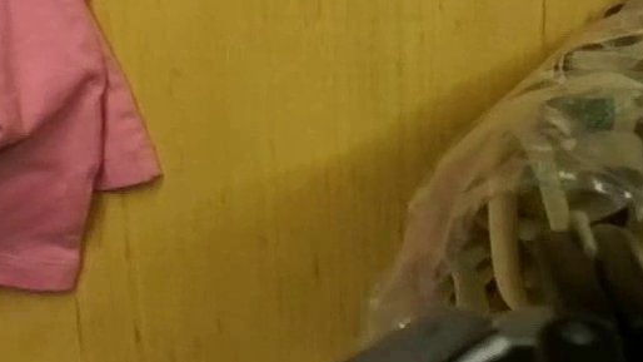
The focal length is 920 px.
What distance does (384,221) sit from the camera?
1.440ft

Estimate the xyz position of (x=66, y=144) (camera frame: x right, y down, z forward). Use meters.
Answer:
(-0.116, -0.017, 0.442)

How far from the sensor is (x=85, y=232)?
47.3cm

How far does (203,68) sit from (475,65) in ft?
0.417

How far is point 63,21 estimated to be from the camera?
1.415 feet

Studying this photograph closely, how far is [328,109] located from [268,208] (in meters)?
0.058

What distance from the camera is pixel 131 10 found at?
0.440 m

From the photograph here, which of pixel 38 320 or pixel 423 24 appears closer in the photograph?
pixel 423 24

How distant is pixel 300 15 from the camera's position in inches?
16.65

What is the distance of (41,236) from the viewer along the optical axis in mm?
461

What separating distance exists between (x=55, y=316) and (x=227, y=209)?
0.365 ft

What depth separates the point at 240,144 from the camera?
44.5 cm

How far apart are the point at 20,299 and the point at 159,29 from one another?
0.161 metres

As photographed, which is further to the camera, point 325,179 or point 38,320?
point 38,320

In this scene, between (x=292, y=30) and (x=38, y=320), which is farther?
(x=38, y=320)

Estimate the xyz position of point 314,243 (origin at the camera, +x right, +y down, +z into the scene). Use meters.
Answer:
(-0.003, 0.031, 0.450)

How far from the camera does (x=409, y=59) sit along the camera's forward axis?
0.417m

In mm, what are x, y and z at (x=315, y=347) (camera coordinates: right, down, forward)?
(-2, 84, 463)

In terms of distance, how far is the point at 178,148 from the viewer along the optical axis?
45.2 cm

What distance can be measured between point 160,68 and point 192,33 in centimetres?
2.3

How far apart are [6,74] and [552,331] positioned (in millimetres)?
340
